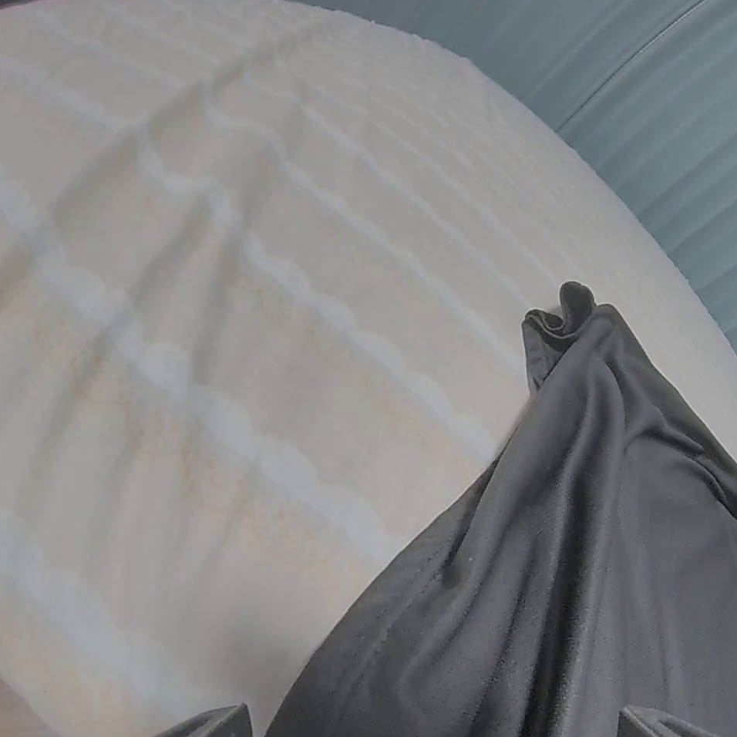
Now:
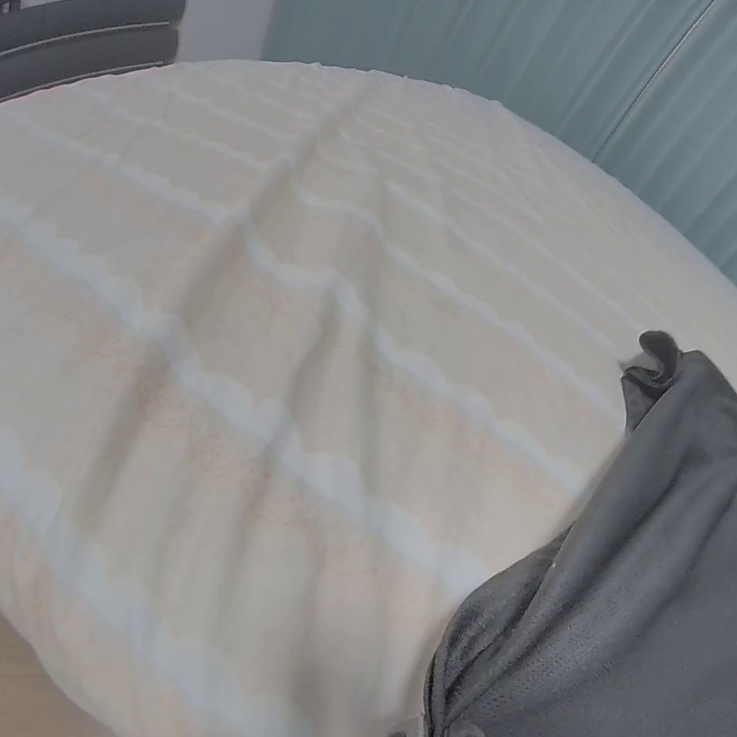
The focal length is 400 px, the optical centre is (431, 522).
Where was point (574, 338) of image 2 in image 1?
[471, 271]
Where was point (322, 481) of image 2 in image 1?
[153, 367]
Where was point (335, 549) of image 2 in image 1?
[153, 431]
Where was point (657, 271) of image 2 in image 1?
[589, 235]
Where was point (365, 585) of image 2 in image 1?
[177, 468]
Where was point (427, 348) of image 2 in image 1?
[298, 257]
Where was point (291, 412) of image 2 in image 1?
[136, 302]
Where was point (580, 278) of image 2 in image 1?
[496, 222]
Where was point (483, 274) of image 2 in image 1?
[384, 200]
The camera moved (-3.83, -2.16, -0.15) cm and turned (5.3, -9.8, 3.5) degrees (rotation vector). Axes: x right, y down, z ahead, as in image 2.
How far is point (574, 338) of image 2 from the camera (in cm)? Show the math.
In image 1: (471, 271)
Lens distortion: too large to triangulate
Depth ~ 24.6 cm
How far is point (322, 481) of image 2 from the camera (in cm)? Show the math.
In image 1: (153, 367)
Lens distortion: too large to triangulate
Depth ~ 13.3 cm
